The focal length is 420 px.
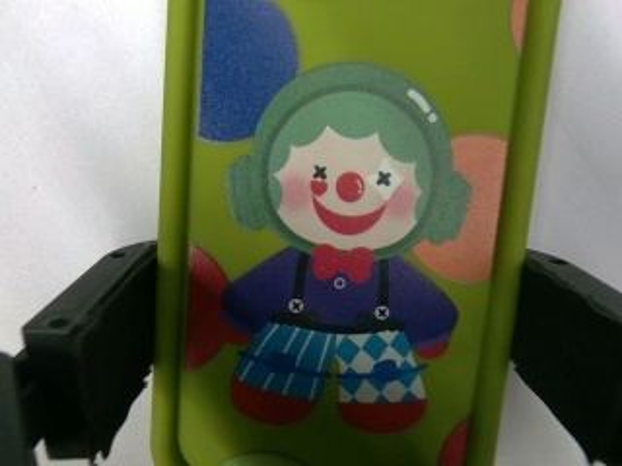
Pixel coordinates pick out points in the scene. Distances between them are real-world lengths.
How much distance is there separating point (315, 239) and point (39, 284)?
70mm

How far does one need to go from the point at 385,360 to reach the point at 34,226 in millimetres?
85

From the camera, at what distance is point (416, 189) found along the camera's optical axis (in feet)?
0.253

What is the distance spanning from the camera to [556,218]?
3.89 inches

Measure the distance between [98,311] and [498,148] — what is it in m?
0.072

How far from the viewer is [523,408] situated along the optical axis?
0.099 metres

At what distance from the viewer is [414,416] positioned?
0.082m

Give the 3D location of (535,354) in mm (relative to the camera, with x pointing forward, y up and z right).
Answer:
(78, -22, 40)

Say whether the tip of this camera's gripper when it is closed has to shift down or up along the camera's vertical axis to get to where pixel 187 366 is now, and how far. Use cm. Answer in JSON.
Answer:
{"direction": "down", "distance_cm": 1.9}

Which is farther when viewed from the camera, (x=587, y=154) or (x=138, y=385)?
(x=587, y=154)

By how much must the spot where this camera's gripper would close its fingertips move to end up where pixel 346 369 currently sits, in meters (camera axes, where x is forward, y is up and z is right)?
(-0.032, -0.019, 0.004)

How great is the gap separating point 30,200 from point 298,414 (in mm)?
78

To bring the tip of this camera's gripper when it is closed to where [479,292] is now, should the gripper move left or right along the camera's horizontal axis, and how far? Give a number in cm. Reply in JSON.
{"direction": "right", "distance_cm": 2.8}

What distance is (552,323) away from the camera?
74mm

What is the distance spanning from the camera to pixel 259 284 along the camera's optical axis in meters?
0.078

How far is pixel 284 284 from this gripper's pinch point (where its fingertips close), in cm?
3.5

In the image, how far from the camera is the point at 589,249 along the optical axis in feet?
0.327

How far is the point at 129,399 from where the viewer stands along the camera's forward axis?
0.071m

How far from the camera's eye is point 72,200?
9.6 centimetres

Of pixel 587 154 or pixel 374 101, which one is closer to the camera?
pixel 374 101

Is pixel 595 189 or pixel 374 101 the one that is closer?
pixel 374 101

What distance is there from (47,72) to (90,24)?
1.5cm

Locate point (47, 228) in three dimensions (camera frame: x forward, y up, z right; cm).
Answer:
(9.6, 0.1, -6.2)

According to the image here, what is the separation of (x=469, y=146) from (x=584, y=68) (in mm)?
42

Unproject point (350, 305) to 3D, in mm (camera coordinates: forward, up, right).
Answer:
(79, -14, 7)
